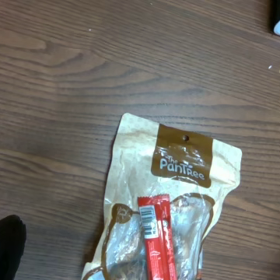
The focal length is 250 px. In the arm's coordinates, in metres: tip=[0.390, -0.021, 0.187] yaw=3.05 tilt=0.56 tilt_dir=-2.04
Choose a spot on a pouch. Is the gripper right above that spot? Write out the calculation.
Pouch: at (173, 168)
Spot straight below the gripper: (116, 182)
Offset right in the image ~ 0.061 m
Offset up in the image ~ 0.016 m
Image right, in the arm's axes = (cos(yaw), sin(yaw)) = (cos(3.05), sin(3.05)) = (-0.996, 0.091)
Image up, in the arm's axes = (-sin(yaw), cos(yaw)) = (-0.091, -0.996)
Move = offset right * image right + offset up * image up = 0.061 * (-0.996, 0.091) + 0.016 * (-0.091, -0.996) = (-0.062, -0.010) m
New position = tip + move = (0.390, -0.021) + (-0.062, -0.010) = (0.328, -0.031) m
Distance to move = sqrt((-0.062)**2 + (-0.010)**2) = 0.063 m
Lined up (within 0.02 m)? 0.063 >= 0.02, so no
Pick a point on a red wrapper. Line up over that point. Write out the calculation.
Red wrapper: at (158, 241)
Spot straight below the gripper: (116, 182)
Offset right in the image ~ 0.044 m
Offset up in the image ~ -0.059 m
Image right, in the arm's axes = (cos(yaw), sin(yaw)) = (cos(3.05), sin(3.05)) = (-0.996, 0.091)
Image up, in the arm's axes = (-sin(yaw), cos(yaw)) = (-0.091, -0.996)
Move = offset right * image right + offset up * image up = 0.044 * (-0.996, 0.091) + (-0.059) * (-0.091, -0.996) = (-0.038, 0.063) m
New position = tip + move = (0.390, -0.021) + (-0.038, 0.063) = (0.352, 0.042) m
Distance to move = sqrt((-0.038)**2 + 0.063**2) = 0.074 m
Lined up before moving (within 0.02 m)? 0.074 >= 0.02, so no
